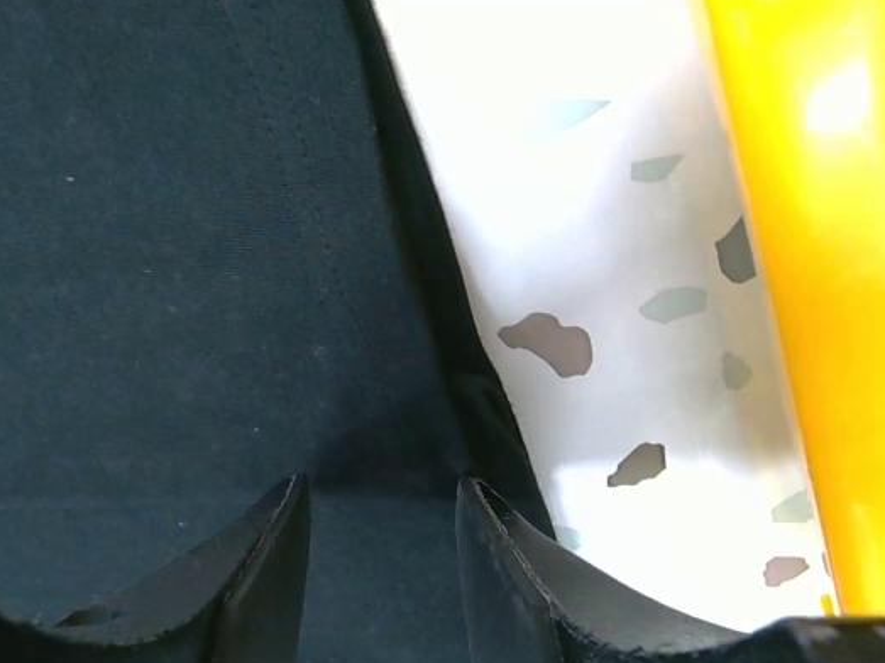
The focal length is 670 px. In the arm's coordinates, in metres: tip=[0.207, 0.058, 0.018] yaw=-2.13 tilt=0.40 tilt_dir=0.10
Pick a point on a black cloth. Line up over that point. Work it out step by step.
Black cloth: at (146, 278)
Going straight down, the gripper lands at: (393, 462)
Gap right in the image ≈ -0.057 m
Gap up in the image ≈ 0.041 m
Image right, in the arm's axes = (cos(yaw), sin(yaw)) = (cos(-2.13), sin(-2.13)) = (-0.531, -0.848)
Image up, in the arm's axes = (-sin(yaw), cos(yaw)) = (0.848, -0.531)
Move = gap right · image right + gap up · image up = -0.057 · (-0.531, -0.848) + 0.041 · (0.848, -0.531) = (0.065, 0.027) m
Goal = tip + move = (0.207, 0.058) + (0.065, 0.027) = (0.272, 0.085) m
Length of the move = √(0.065² + 0.027²) = 0.070 m
Lined up already (within 0.02 m)? 0.070 ≥ 0.02, so no
